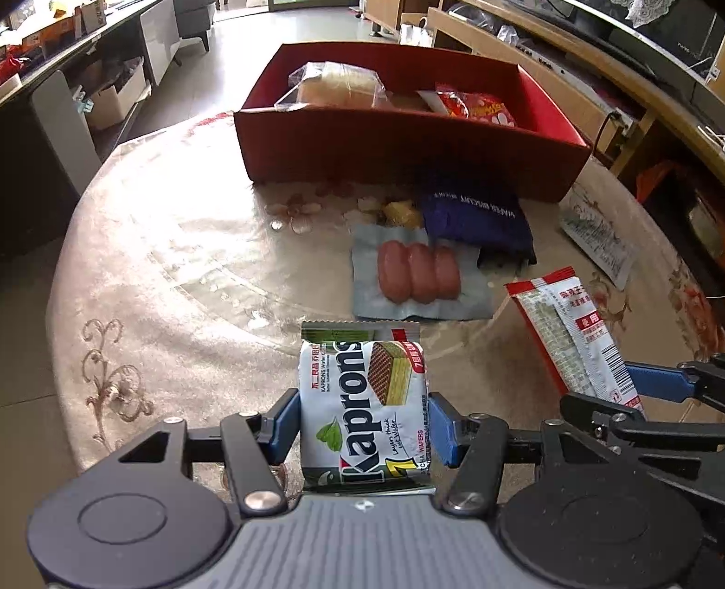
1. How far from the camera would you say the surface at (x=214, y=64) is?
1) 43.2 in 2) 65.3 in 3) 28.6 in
1
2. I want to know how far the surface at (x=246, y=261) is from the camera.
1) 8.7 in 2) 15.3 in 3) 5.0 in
1
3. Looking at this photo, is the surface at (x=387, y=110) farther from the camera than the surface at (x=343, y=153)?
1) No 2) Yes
1
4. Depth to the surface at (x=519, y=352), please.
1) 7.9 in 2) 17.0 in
1
